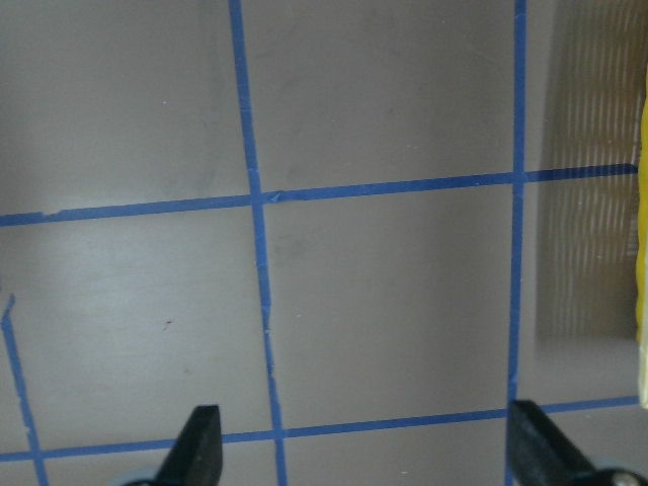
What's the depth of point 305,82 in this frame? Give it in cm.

Its depth is about 39.8 cm.

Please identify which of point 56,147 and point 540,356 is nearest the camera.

Point 56,147 is the nearer one.

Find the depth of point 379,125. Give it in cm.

Roughly 40.9 cm from the viewpoint.

